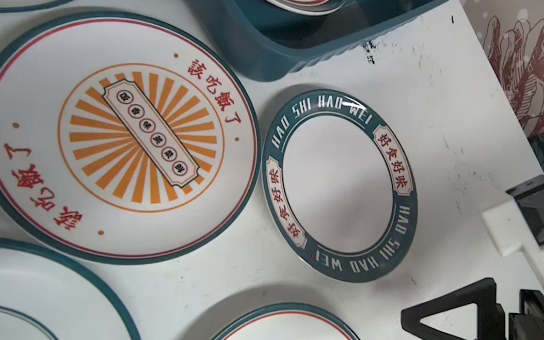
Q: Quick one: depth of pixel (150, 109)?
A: ~28.6cm.
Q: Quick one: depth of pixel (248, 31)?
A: ~26.3cm.
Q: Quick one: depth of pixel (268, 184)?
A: ~29.5cm.
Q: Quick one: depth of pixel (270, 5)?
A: ~37.1cm.
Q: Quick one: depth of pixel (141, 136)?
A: ~27.6cm.
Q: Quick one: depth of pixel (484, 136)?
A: ~48.8cm.
